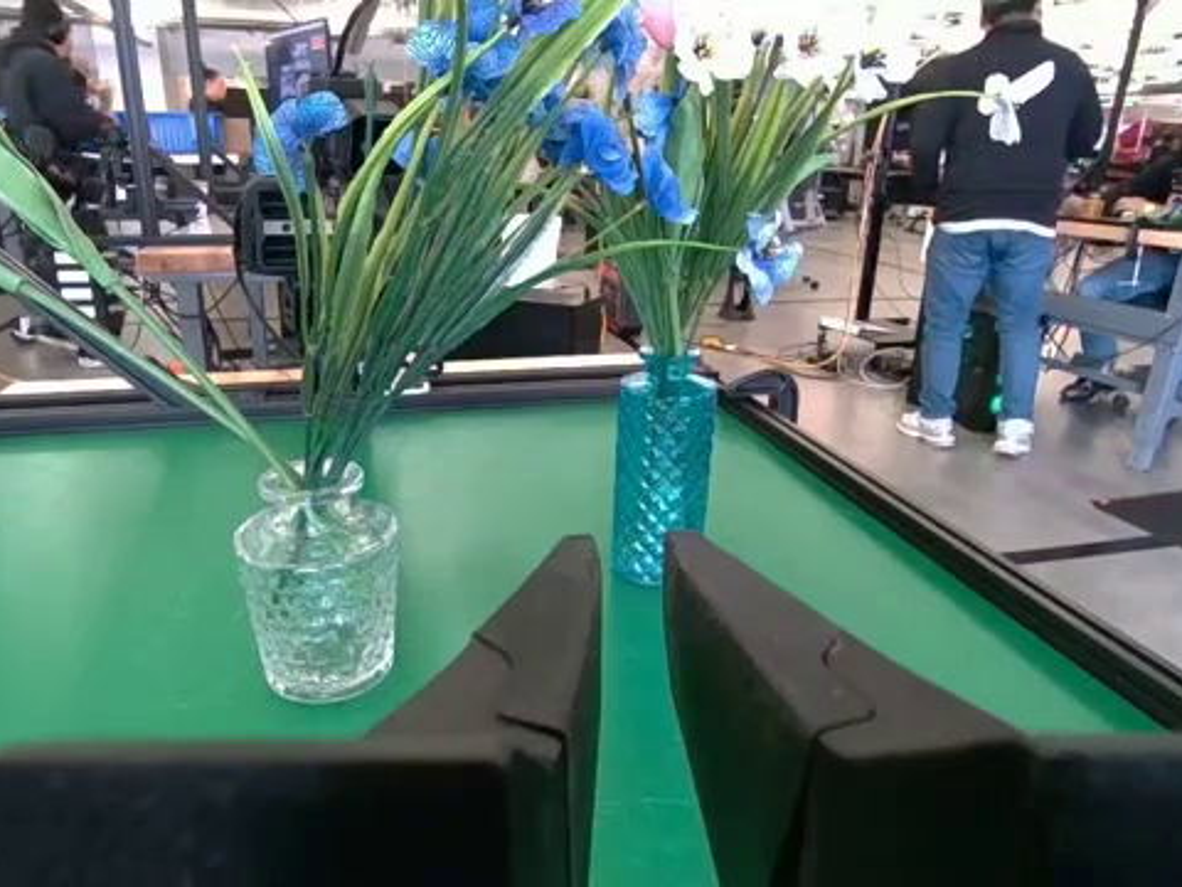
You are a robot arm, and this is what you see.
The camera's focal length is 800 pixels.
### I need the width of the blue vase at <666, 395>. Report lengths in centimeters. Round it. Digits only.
5

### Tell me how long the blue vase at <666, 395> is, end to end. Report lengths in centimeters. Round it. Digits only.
13

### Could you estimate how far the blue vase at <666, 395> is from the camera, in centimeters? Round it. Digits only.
42

